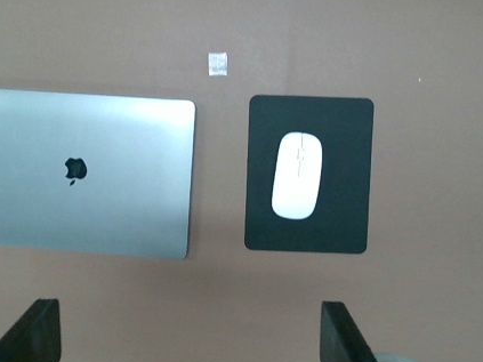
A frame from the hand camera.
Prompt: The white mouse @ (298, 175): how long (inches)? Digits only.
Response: 4.6

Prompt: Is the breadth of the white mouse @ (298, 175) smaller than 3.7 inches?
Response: Yes.

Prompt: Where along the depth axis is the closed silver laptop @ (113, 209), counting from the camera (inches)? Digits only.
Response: 23.2

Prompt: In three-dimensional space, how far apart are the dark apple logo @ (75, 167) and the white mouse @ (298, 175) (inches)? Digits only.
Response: 11.7

